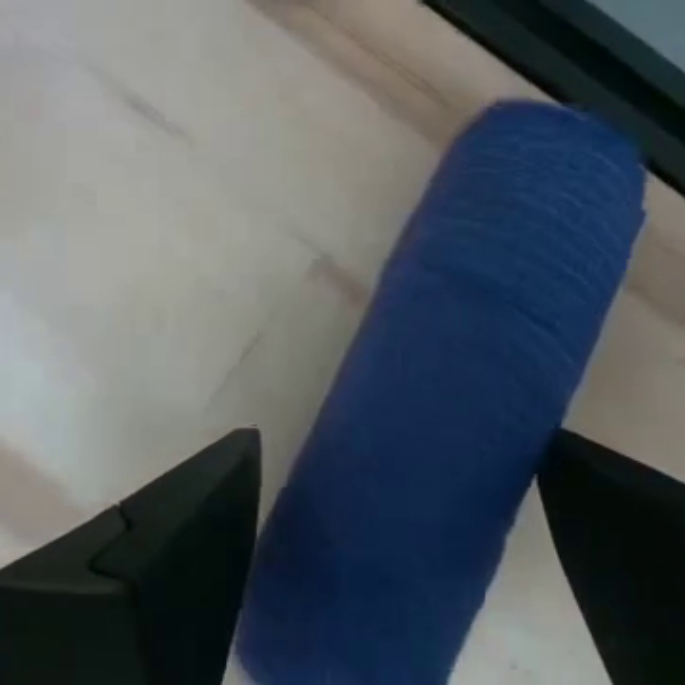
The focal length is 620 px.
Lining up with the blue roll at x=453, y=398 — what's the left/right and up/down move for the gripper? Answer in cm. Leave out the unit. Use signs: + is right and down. (0.7, -1.3)
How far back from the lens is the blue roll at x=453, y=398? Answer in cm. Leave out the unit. 10.1
